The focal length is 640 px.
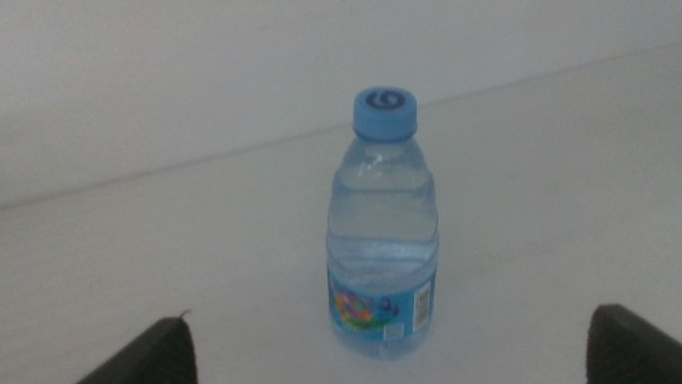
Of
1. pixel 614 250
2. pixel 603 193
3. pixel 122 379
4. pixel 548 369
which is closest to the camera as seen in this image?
pixel 122 379

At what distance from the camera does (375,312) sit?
0.357 metres

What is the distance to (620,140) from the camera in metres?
0.570

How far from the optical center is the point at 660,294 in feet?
1.377

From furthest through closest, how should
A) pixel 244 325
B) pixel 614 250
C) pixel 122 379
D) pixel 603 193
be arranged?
pixel 603 193
pixel 614 250
pixel 244 325
pixel 122 379

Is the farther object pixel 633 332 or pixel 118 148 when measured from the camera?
pixel 118 148

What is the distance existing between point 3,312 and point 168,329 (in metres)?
0.393

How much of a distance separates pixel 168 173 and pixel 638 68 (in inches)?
19.62

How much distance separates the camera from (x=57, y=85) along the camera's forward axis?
19.70 inches

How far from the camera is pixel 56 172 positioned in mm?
540

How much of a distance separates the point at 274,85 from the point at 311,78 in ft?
0.113

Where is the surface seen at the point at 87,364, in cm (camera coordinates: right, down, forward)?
(-15.5, 10.6, 40.3)

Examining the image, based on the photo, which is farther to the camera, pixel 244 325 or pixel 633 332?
pixel 244 325

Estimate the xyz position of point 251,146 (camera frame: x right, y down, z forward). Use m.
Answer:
(-0.082, -0.042, 0.595)

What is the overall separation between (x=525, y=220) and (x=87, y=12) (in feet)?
1.177

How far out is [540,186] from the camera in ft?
1.709

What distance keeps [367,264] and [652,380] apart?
24.7cm

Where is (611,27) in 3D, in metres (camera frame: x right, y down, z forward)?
(0.294, -0.179, 0.686)

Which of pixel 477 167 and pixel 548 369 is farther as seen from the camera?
pixel 477 167

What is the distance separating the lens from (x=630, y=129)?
1.917 feet

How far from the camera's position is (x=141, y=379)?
0.093 meters

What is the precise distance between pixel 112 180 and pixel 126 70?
0.103 m

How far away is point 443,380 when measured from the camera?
1.232 feet
